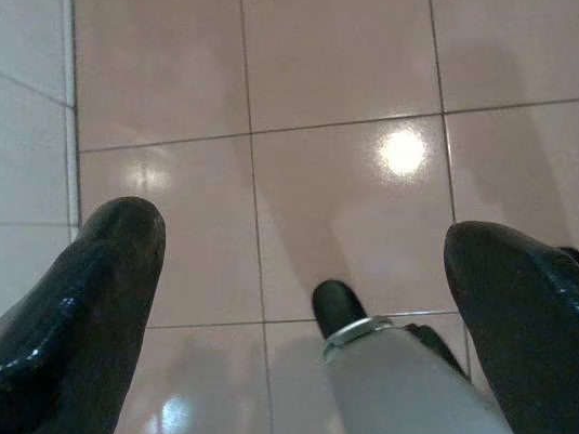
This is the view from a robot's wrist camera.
the spot at pixel (241, 158) distance to camera: 69.0 cm.
the spot at pixel (284, 127) ↔ the spot at pixel (276, 133) distance: 1.5 cm.
3D distance between the spot at pixel (517, 176) and the spot at pixel (288, 195): 32.9 cm.
real distance the spot at pixel (318, 291) to the spot at pixel (259, 280): 9.2 cm.
the spot at pixel (288, 195) distance to camera: 67.7 cm.
the spot at pixel (318, 291) depth (from camera): 67.0 cm.
